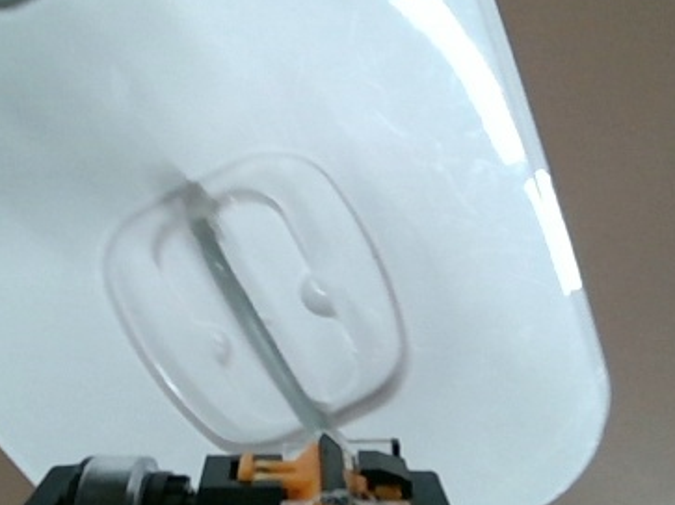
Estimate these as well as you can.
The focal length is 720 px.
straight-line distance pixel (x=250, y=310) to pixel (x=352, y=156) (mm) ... 70
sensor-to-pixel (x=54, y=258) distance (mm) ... 246
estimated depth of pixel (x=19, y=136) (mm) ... 223
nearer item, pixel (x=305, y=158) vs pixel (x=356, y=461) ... pixel (x=356, y=461)
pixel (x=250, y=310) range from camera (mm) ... 271
